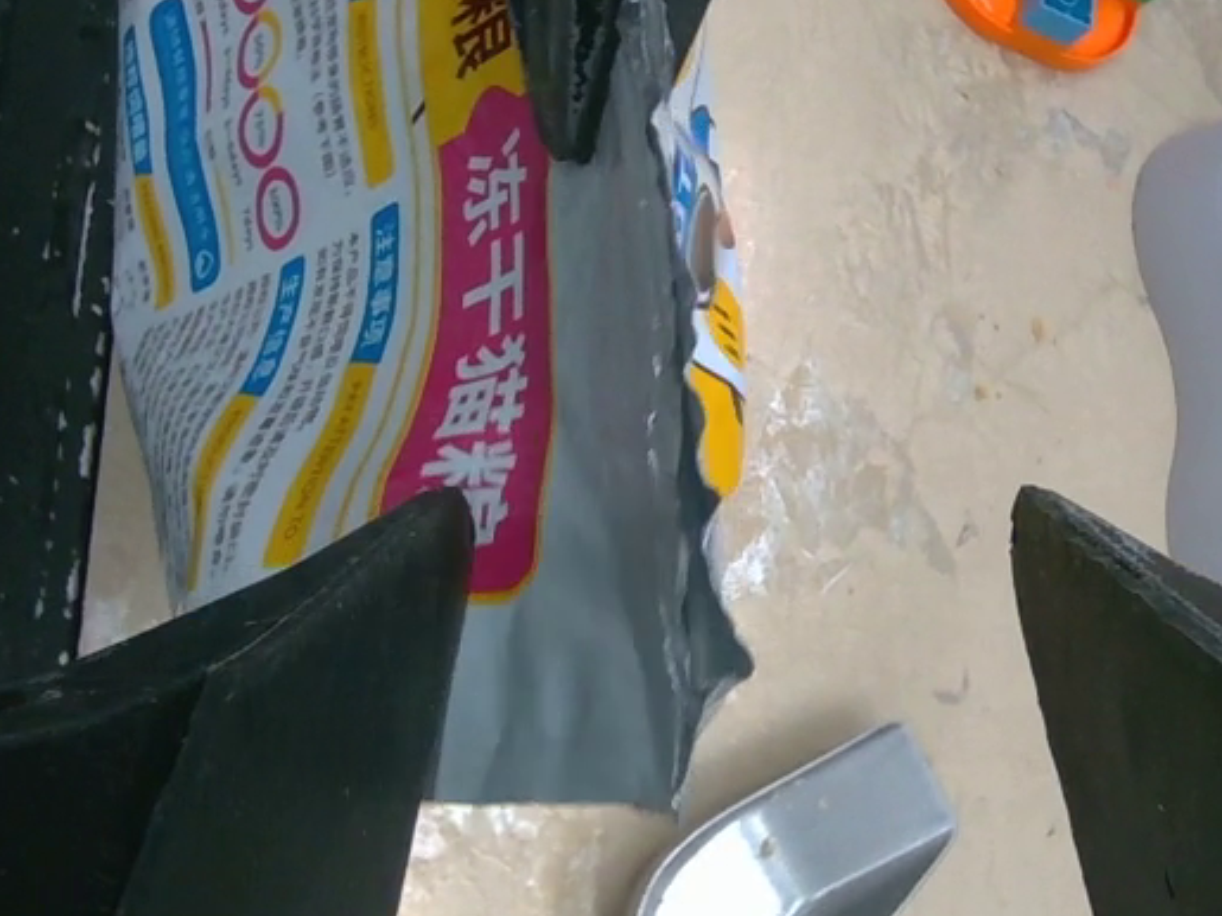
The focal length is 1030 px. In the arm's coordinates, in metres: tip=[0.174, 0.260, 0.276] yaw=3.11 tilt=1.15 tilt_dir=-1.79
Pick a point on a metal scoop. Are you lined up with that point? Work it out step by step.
Metal scoop: pixel (800, 869)
Going straight down, the gripper lands at: (462, 652)
Offset right in the image ≈ 0.139 m
Offset up in the image ≈ -0.081 m
Image right, in the arm's axes = (cos(yaw), sin(yaw)) = (cos(3.11), sin(3.11)) = (-1.000, 0.032)
Image up, in the arm's axes = (-sin(yaw), cos(yaw)) = (-0.032, -1.000)
Move = offset right × image right + offset up × image up = 0.139 × (-1.000, 0.032) + (-0.081) × (-0.032, -1.000) = (-0.136, 0.085) m
New position = tip + move = (0.174, 0.260) + (-0.136, 0.085) = (0.038, 0.345) m
Distance to move = √((-0.136)² + 0.085²) = 0.160 m
Lined up (within 0.02 m)? 0.160 ≥ 0.02, so no
